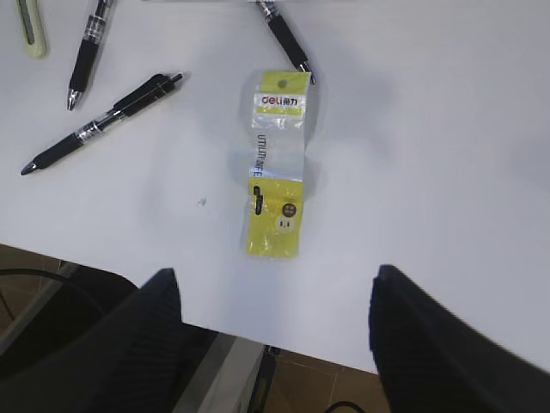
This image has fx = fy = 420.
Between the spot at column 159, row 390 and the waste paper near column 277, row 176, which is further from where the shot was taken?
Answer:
The waste paper near column 277, row 176, it's more distant.
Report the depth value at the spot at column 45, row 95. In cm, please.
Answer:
Looks like 33.4 centimeters.
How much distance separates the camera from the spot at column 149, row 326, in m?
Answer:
Around 0.092 meters.
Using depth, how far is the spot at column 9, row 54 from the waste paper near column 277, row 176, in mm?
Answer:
Roughly 234 millimeters.
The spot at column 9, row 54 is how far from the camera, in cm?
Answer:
33.4 centimeters from the camera.
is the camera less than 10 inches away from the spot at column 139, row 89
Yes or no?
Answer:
No.
